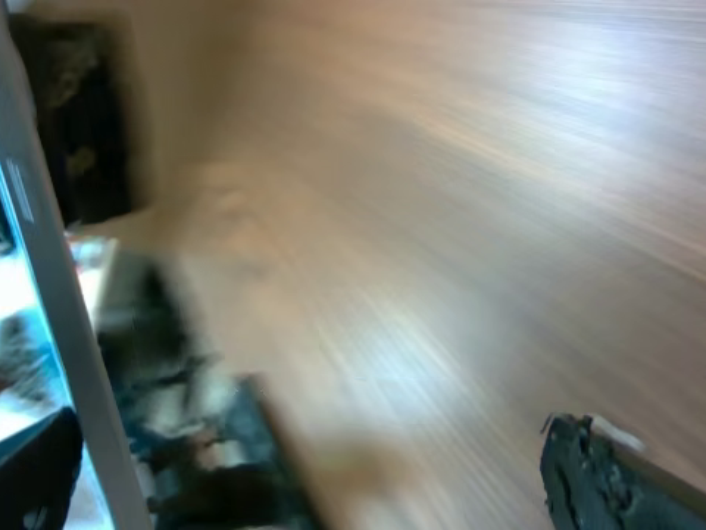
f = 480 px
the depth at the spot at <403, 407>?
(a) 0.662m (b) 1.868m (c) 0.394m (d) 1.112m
c
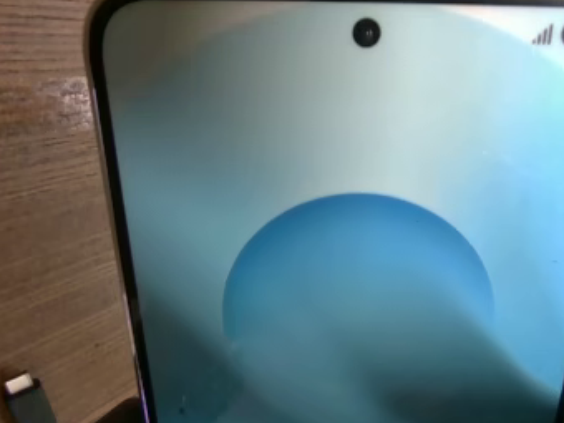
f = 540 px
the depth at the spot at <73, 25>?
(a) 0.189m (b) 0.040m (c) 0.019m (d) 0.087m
a
